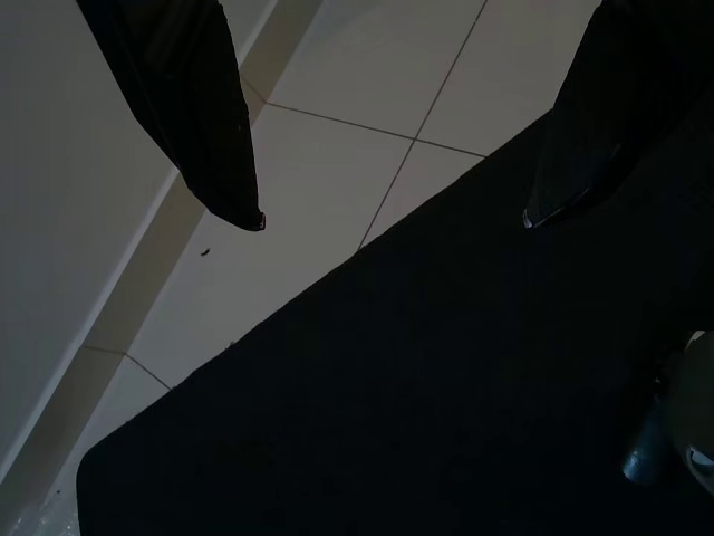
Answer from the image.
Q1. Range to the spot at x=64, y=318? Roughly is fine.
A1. 847 mm

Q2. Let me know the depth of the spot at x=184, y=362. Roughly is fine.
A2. 891 mm

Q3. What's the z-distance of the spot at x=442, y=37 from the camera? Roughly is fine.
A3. 918 mm

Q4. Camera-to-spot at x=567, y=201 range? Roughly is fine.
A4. 90 mm

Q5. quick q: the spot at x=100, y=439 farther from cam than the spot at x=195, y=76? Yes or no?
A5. Yes

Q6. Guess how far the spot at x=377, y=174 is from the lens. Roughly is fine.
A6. 869 mm

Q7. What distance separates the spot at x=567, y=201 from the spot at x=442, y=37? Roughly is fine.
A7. 976 mm

